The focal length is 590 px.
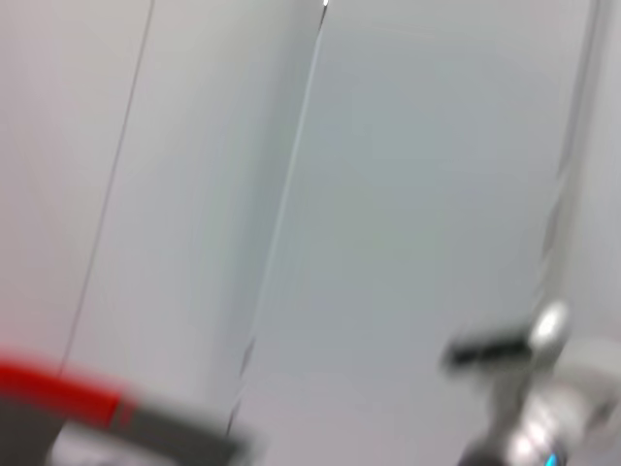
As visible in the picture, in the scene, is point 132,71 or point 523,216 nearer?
point 132,71

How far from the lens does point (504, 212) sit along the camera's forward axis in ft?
2.790

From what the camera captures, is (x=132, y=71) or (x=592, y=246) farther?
(x=592, y=246)

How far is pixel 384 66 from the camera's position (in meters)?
0.927

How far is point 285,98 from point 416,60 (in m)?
0.210

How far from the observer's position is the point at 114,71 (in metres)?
0.577

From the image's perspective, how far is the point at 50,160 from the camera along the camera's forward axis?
0.522 m

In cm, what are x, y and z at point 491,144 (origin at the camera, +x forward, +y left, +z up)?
(86.8, -27.3, 13.5)

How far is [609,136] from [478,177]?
0.181 metres

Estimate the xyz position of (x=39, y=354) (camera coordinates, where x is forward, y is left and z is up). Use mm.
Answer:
(538, 239, -106)

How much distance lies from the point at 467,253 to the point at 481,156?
14.5 centimetres

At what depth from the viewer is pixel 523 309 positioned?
0.824 meters

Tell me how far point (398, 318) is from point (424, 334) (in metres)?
0.043

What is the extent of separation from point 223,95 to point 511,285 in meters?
0.473

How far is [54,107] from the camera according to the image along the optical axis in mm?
517

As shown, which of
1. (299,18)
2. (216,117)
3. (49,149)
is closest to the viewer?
(49,149)

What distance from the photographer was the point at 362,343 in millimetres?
880

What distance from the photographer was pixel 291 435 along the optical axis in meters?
0.887

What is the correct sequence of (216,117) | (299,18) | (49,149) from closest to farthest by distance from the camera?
(49,149), (216,117), (299,18)

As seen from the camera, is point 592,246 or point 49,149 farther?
point 592,246

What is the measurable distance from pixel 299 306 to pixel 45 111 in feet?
1.665

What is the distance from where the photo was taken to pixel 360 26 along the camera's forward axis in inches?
37.13

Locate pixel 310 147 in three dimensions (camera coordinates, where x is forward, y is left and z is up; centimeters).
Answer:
(94.7, -0.9, 14.4)
